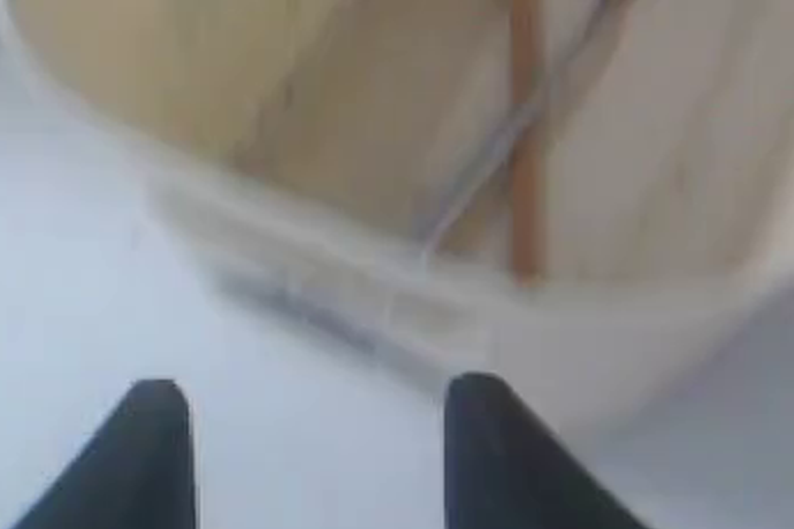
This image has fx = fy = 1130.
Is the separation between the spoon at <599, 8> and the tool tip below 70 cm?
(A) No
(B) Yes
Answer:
B
